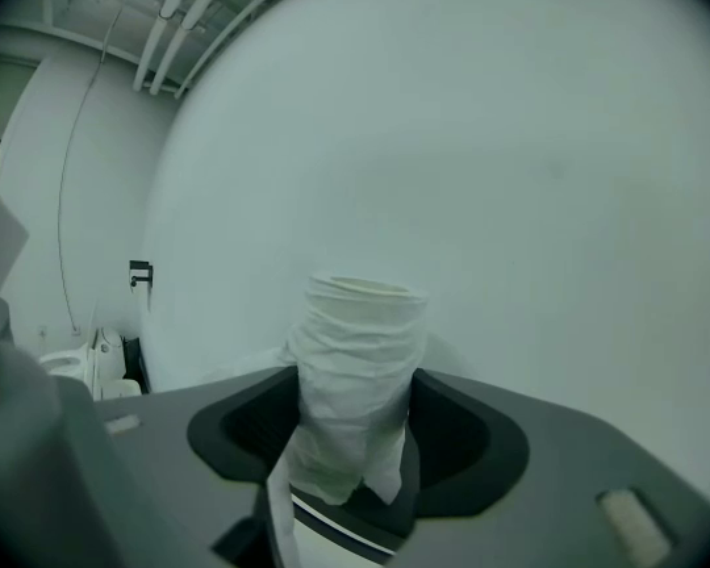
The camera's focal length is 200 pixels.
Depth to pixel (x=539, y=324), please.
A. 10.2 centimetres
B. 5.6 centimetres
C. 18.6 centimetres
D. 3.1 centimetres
A
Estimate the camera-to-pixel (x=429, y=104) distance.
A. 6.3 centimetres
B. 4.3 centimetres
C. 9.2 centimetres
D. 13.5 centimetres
D
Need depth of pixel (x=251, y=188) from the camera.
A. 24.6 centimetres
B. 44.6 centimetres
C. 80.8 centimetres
A
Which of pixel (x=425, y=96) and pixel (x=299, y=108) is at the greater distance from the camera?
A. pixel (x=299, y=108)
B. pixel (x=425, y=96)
A
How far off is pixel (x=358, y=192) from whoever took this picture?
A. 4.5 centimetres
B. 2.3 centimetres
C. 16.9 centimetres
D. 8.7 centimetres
C
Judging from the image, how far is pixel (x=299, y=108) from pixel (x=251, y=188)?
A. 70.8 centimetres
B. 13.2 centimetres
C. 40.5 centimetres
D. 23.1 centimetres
B
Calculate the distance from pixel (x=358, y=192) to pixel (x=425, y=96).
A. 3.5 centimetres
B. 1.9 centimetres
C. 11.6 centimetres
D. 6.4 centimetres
C
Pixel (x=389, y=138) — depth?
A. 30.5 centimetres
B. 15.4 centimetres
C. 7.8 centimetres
B
